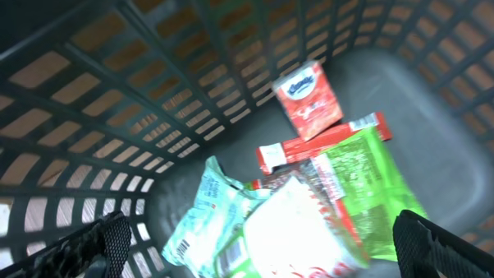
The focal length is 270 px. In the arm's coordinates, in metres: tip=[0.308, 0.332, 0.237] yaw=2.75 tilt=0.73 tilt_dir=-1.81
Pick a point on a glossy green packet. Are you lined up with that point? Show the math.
Glossy green packet: pixel (378, 195)
Going straight down, the gripper lands at: (287, 211)
Gap right in the picture: about 0.093 m
Gap up in the picture: about 0.017 m
Picture right, in the arm's axes = (cos(yaw), sin(yaw)) = (cos(2.75), sin(2.75)) = (-0.924, 0.382)
Picture up, in the arm's axes = (-sin(yaw), cos(yaw)) = (-0.382, -0.924)
Move = gap right * picture right + gap up * picture up = 0.093 * (-0.924, 0.382) + 0.017 * (-0.382, -0.924) = (-0.092, 0.020) m
Target = tip + move = (0.308, 0.332) + (-0.092, 0.020) = (0.216, 0.352) m
Length of the move = sqrt((-0.092)^2 + 0.020^2) = 0.094 m
Lined up (within 0.02 m)? 0.094 >= 0.02, so no
